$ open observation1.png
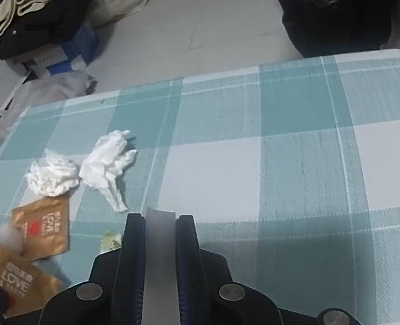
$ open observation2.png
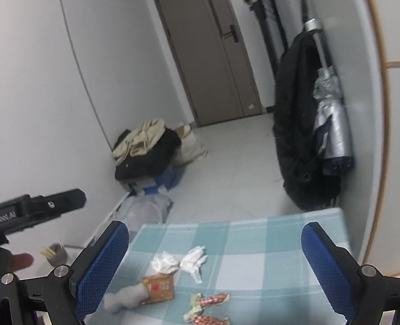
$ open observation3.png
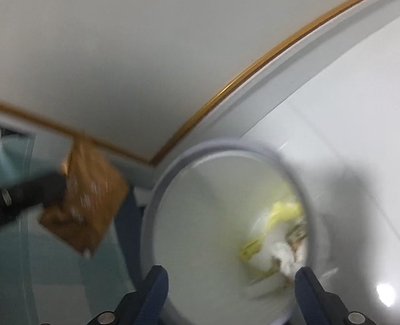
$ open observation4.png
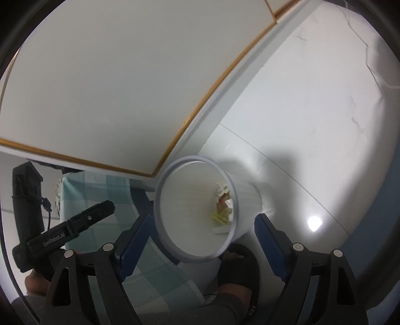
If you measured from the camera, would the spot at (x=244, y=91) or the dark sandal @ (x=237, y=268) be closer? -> The dark sandal @ (x=237, y=268), it seems.
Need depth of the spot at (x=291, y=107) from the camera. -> 38.3 centimeters from the camera.
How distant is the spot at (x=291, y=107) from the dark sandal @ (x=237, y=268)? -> It's about 49.1 centimeters.
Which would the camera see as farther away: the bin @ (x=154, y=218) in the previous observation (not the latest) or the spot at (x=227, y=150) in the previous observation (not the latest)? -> The bin @ (x=154, y=218) in the previous observation (not the latest) is the farther one.
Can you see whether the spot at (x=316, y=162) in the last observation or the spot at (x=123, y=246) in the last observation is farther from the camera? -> My answer is the spot at (x=316, y=162) in the last observation.
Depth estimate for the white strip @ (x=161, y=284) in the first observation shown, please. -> 11.1 centimeters from the camera.
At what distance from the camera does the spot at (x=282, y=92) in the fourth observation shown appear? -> Depth: 40.4 centimeters.
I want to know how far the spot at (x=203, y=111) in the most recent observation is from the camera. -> I'd say 45.8 centimeters.
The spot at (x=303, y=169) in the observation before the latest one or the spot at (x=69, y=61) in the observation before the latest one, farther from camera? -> I'd go with the spot at (x=303, y=169) in the observation before the latest one.
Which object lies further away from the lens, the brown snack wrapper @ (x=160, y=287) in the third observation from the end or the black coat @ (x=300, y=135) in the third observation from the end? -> The black coat sits farther back.
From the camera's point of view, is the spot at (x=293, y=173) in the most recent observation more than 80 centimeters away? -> No
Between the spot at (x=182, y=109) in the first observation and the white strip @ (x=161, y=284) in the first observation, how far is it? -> Roughly 19.7 centimeters.
